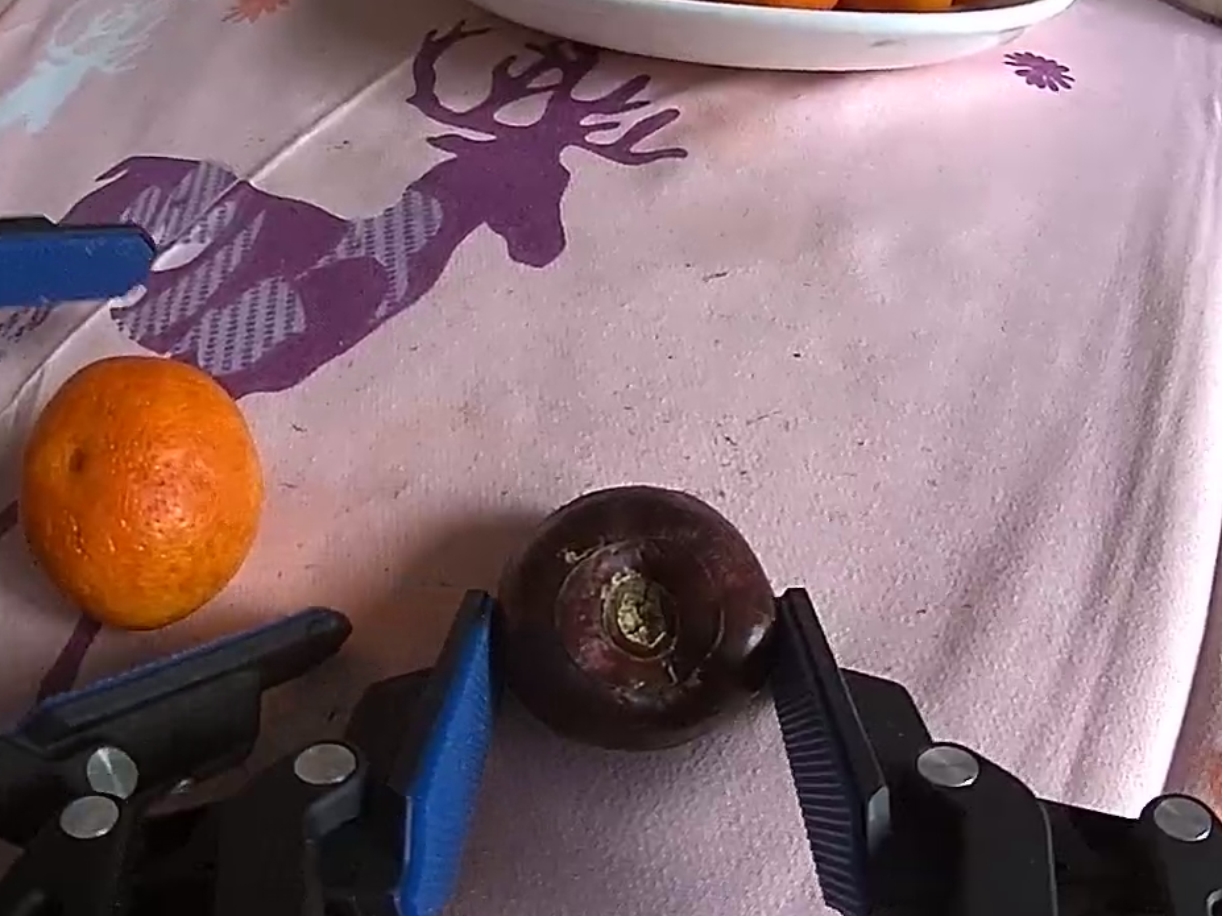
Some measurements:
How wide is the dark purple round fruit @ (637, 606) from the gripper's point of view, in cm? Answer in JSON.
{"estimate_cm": 3.8}
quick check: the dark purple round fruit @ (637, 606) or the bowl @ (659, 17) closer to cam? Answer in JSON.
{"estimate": "dark purple round fruit"}
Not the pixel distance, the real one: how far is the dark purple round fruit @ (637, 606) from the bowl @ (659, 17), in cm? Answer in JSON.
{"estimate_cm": 14.7}
